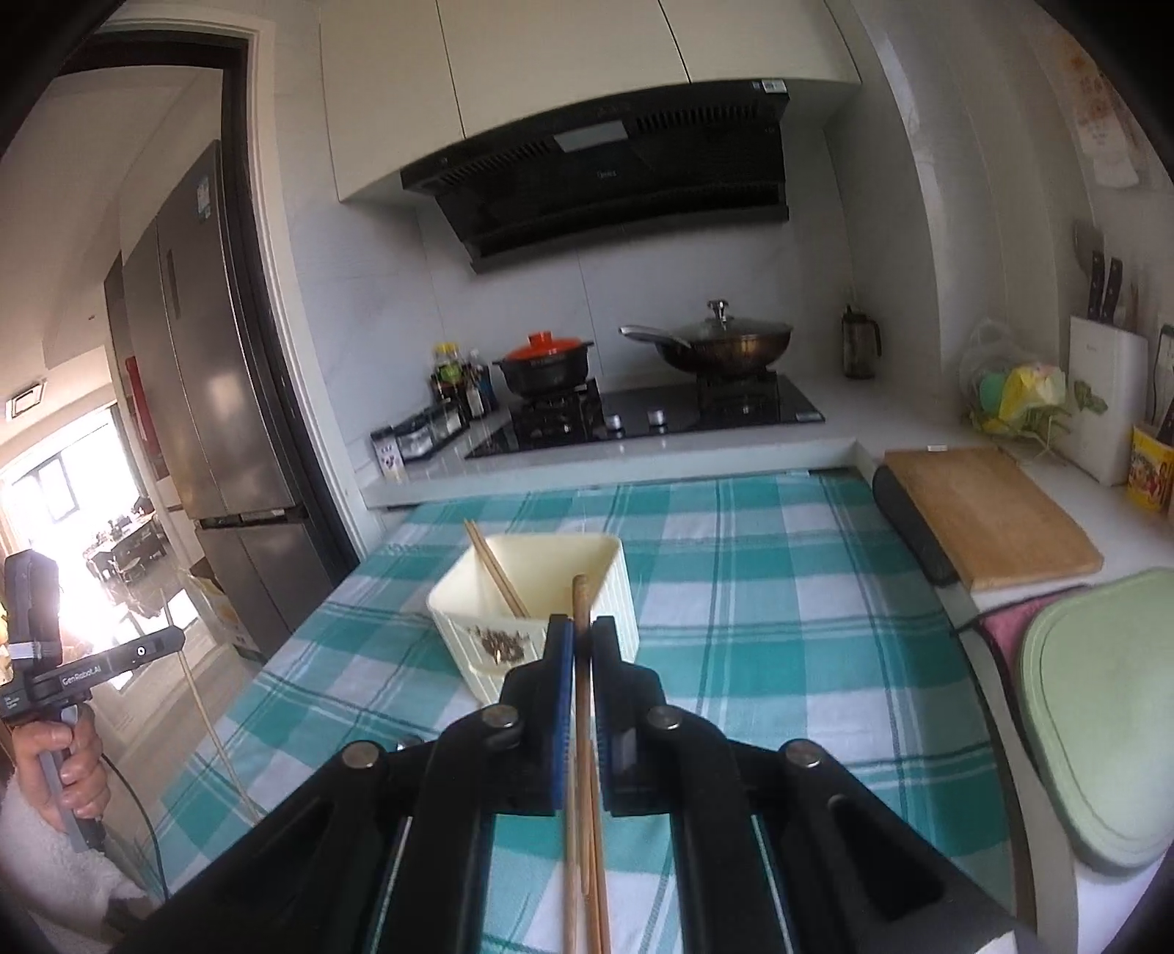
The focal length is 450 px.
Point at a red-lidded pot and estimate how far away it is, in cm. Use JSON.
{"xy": [544, 365], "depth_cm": 99.0}
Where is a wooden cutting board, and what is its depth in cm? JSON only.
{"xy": [955, 492], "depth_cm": 41.0}
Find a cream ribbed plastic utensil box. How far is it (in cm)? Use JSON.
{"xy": [486, 641], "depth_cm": 35.9}
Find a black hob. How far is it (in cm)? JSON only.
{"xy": [580, 415], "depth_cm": 103.0}
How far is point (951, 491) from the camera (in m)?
0.413
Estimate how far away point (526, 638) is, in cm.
34.4
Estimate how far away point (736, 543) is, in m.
0.580
